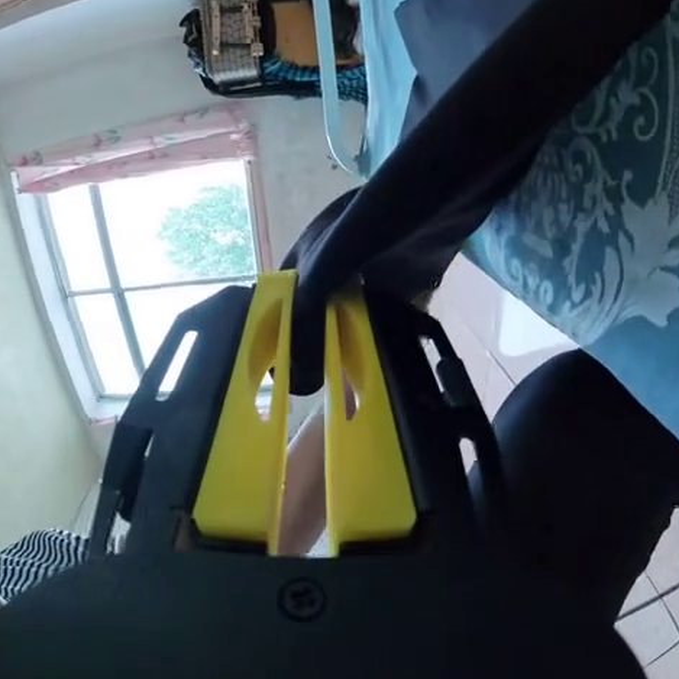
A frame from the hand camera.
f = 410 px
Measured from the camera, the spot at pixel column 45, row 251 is 3364 millimeters away.
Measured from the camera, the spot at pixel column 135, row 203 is 3294 millimeters away.
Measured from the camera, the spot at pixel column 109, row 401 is 4367 millimeters away.
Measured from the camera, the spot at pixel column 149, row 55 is 2542 millimeters away.
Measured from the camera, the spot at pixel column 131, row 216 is 3353 millimeters away.
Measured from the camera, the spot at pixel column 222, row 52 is 1955 millimeters away.
